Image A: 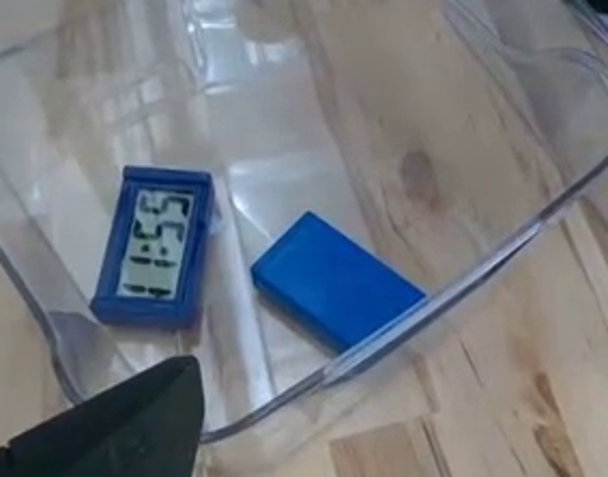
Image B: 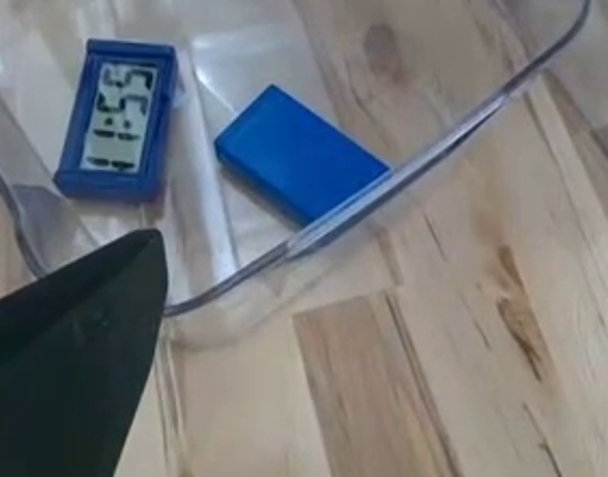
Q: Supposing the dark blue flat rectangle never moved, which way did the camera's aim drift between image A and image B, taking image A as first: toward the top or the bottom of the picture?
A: the bottom
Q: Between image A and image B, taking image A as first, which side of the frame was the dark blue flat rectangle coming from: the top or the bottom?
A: the bottom
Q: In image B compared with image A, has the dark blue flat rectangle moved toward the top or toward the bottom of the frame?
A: toward the top
